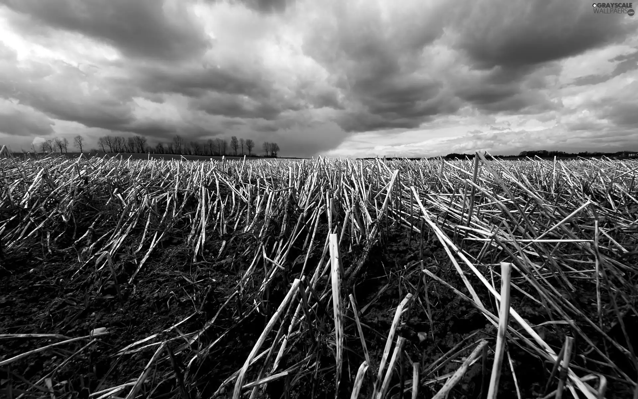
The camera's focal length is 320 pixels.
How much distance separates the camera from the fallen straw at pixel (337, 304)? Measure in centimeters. ~38.6 cm.
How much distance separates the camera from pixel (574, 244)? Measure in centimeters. ~54.4 cm.
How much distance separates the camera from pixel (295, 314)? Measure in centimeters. ~44.8 cm.
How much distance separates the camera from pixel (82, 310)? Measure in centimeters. ~47.9 cm.
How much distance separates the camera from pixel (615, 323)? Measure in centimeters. ~38.9 cm.
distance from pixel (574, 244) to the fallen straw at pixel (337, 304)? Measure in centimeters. ~44.3 cm.
